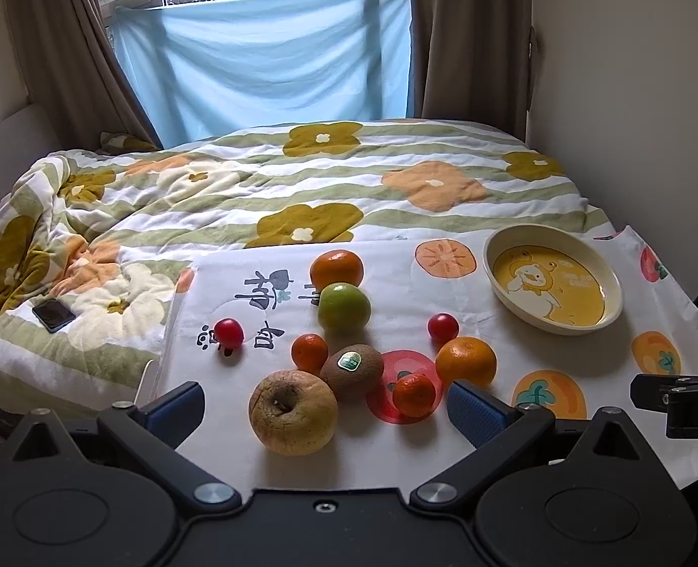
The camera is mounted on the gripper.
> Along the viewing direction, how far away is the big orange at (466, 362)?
0.329m
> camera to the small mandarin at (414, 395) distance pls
0.319m
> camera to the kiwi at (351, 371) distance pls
0.332m
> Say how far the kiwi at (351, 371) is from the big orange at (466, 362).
0.106m
